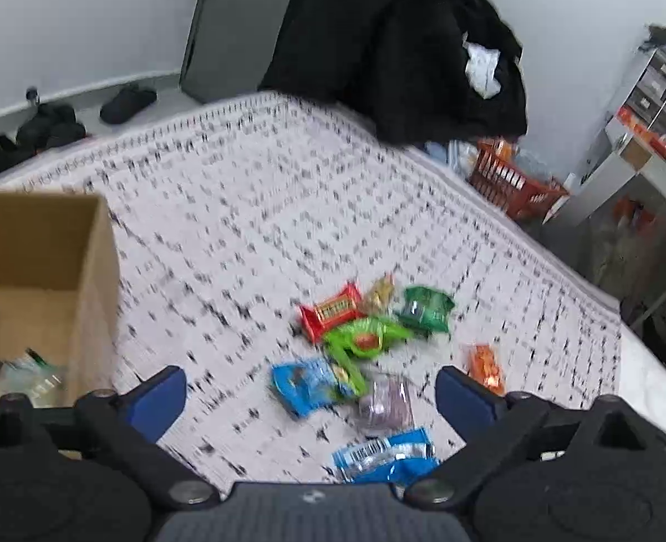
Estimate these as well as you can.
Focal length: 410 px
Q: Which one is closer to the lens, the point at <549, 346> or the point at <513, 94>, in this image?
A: The point at <549, 346>
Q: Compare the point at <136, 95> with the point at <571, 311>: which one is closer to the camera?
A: The point at <571, 311>
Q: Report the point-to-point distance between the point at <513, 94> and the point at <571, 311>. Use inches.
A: 17.3in
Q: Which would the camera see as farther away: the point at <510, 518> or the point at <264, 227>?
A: The point at <264, 227>
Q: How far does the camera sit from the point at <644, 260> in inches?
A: 27.3in
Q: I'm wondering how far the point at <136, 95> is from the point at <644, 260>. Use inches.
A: 61.5in
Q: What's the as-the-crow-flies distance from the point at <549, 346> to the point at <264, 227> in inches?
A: 12.8in
